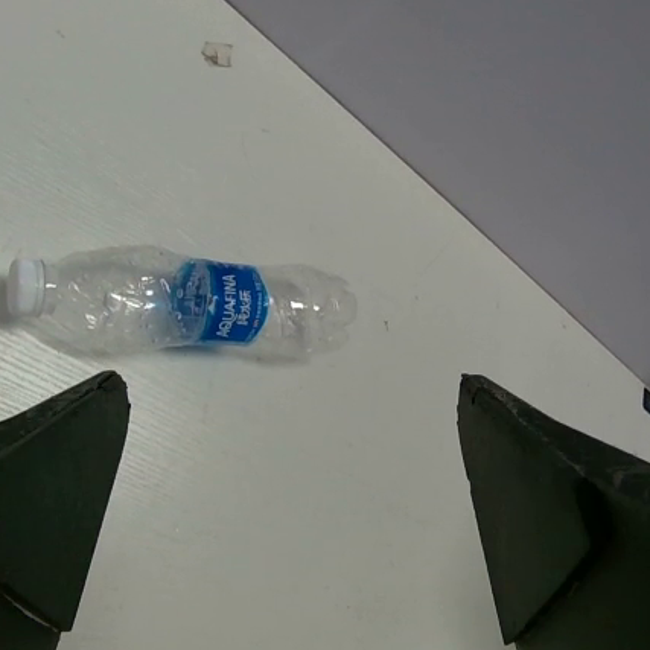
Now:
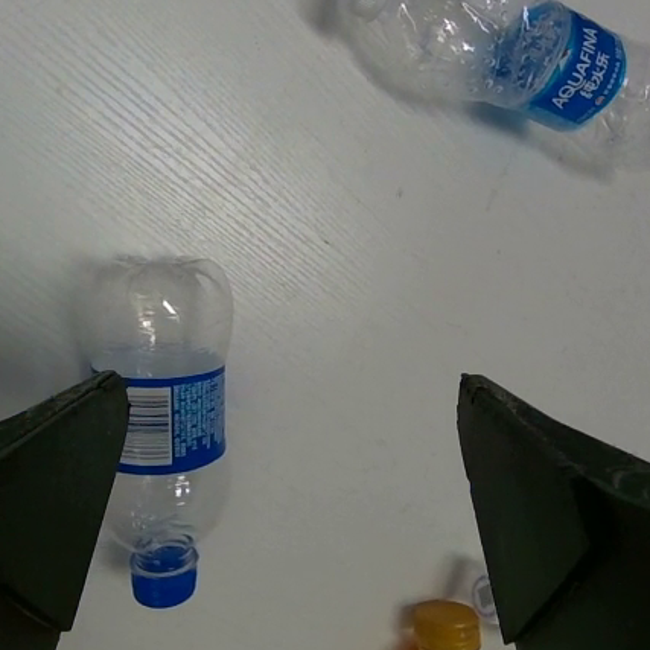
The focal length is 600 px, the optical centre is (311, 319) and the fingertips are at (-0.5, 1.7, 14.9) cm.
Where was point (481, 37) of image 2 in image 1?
[147, 298]
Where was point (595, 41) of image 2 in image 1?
[235, 284]
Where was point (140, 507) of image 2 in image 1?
out of view
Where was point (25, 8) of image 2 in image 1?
out of view
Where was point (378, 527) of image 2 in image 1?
out of view
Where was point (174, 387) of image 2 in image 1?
out of view
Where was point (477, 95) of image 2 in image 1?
[156, 344]
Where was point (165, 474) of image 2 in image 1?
out of view
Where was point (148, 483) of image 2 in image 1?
out of view
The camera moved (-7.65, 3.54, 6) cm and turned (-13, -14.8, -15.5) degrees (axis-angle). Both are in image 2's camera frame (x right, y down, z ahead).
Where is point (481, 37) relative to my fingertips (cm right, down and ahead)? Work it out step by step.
Match in image 1: (147, 298)
Lens distortion: small
Corrected for the turn = (147, 298) rotated by (13, 14.8, 15.5) degrees = (332, 139)
Parallax in x = 332 - 481 = -149 px
Pixels from centre = 332 - 311 = 21 px
Depth = (focal length · move right - pixels from centre · move ahead) / parallax = (600 · (-7.65) - 21 · 6) / (-149) = (-4590 - 126) / (-149) = -4716 / (-149) = 31.7 cm
Right of the camera ≈ 9.1 cm
Down from the camera ≈ -15.1 cm
Offset = (right, down, depth) - fingertips = (9.1, -15.1, 31.7) - (-0.5, 1.7, 14.9) = (9.6, -16.8, 16.8) cm
Between the fingers? no
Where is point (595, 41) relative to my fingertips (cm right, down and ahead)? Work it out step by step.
Match in image 1: (235, 284)
Lens distortion: small
Corrected for the turn = (235, 284) rotated by (13, 14.8, 15.5) degrees = (422, 145)
Parallax in x = 422 - 595 = -173 px
Pixels from centre = 422 - 311 = 111 px
Depth = (focal length · move right - pixels from centre · move ahead) / parallax = (600 · (-7.65) - 111 · 6) / (-173) = (-4590 - 666) / (-173) = -5256 / (-173) = 30.4 cm
Right of the camera ≈ 14.6 cm
Down from the camera ≈ -14.3 cm
Offset = (right, down, depth) - fingertips = (14.6, -14.3, 30.4) - (-0.5, 1.7, 14.9) = (15.1, -16.0, 15.5) cm
Between the fingers? no
